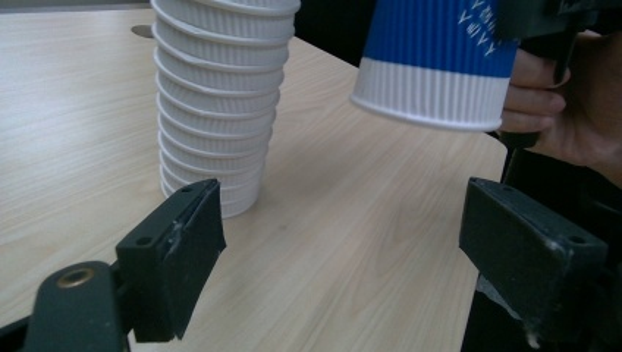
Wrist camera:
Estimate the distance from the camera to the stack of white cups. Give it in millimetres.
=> ~165 millimeters.
